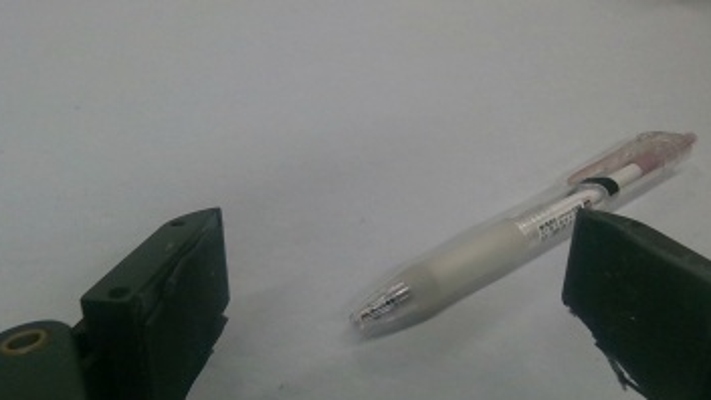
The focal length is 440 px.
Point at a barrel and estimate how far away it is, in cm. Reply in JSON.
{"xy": [489, 251], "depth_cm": 13.2}
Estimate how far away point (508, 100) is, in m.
0.17
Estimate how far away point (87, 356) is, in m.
0.06
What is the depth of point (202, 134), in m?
0.15
